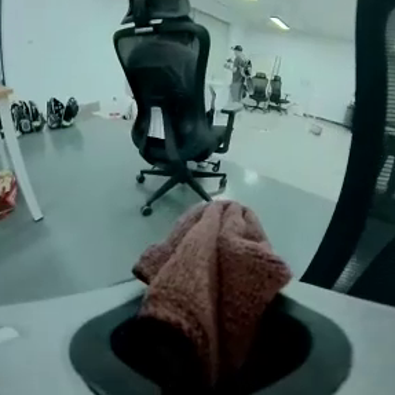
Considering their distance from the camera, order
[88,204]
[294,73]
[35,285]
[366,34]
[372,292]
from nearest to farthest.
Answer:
[366,34] → [372,292] → [35,285] → [88,204] → [294,73]

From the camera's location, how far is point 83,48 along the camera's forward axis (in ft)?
8.258

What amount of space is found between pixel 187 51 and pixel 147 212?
0.893 metres

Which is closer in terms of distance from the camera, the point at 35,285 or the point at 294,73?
the point at 35,285

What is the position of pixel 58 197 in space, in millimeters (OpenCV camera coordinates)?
(-960, 21, 1317)

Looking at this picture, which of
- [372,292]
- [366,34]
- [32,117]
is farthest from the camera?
[32,117]

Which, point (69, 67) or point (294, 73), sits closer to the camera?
point (69, 67)

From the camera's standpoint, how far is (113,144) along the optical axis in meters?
2.134

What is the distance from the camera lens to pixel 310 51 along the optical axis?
4257mm

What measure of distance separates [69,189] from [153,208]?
667mm

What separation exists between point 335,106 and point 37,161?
6.422m

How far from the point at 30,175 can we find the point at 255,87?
5259mm

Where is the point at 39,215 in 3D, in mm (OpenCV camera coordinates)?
(-946, 130, 1108)

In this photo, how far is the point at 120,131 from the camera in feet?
8.384

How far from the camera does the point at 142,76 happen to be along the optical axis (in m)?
0.872

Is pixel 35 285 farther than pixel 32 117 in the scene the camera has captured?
No

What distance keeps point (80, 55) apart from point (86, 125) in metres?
1.175

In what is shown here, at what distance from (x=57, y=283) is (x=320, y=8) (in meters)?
5.479

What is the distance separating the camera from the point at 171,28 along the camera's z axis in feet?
2.074

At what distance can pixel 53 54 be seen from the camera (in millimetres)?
2246

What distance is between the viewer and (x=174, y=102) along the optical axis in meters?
0.907

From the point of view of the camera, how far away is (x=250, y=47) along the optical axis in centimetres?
476.6

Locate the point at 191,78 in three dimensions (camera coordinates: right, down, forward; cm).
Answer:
(-3.0, -50.4, 80.1)
